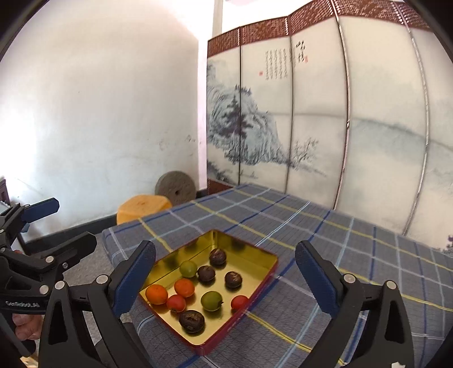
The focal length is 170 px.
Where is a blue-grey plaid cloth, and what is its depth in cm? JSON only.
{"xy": [279, 331], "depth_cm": 20.3}
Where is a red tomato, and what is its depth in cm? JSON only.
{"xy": [238, 302], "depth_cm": 23.8}
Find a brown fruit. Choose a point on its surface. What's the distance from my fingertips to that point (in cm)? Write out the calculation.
Where the fingertips would meet: pixel (226, 240), depth ≈ 12.9 cm
Brown fruit: pixel (233, 280), depth ≈ 29.6 cm
Ahead = object depth − fingertip depth = 29.6 − 12.9 = 16.7 cm
Right of the fingertips ≈ 1.4 cm
Down from the fingertips ≈ 12.7 cm
Straight-line distance = √(ahead² + right² + down²) = √(16.7² + 1.4² + 12.7²) = 21.0 cm
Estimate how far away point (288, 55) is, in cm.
94.8
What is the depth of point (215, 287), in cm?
30.1
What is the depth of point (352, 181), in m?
0.764
